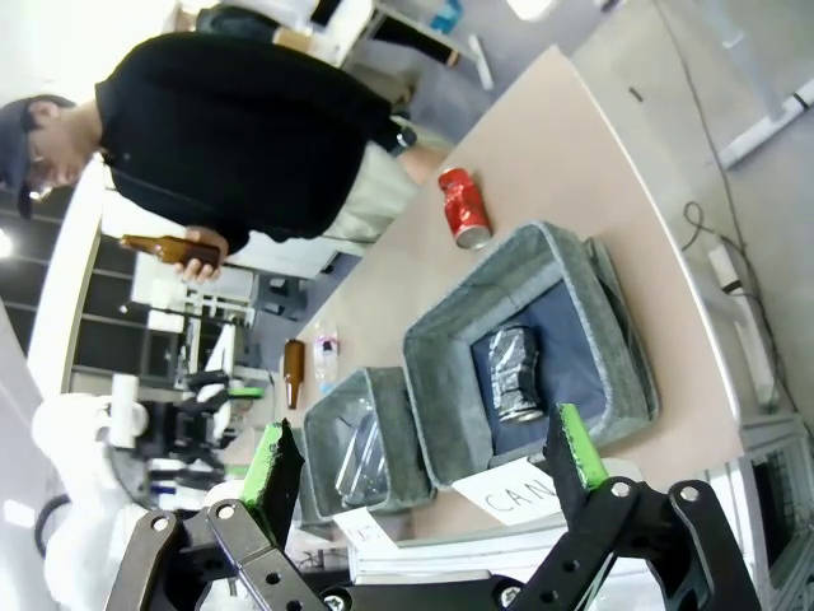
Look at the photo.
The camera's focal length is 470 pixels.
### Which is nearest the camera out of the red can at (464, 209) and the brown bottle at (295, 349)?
the red can

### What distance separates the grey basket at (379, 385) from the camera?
69.7 centimetres

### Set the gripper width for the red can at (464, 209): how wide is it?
5.8 centimetres

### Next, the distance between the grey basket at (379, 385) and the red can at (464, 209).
28.9 centimetres

